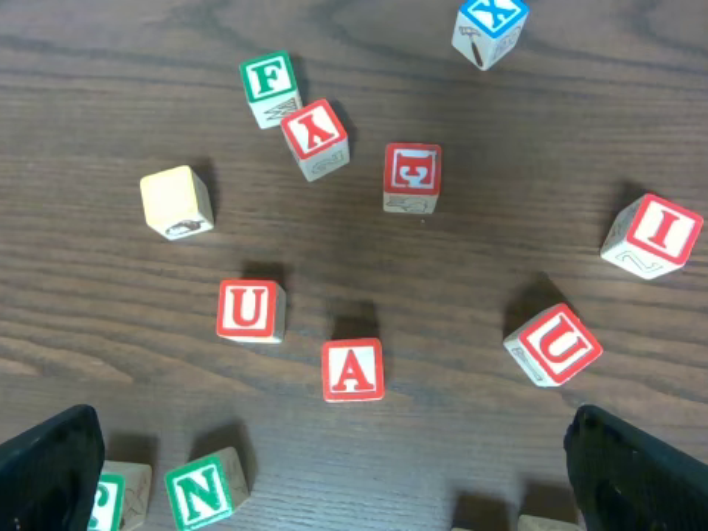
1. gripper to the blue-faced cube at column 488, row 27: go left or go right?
Should be right.
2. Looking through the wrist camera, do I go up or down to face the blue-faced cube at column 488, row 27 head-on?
Head up to aim at the blue-faced cube at column 488, row 27.
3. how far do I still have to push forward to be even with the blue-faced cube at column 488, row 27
9.5 inches from the fingertips.
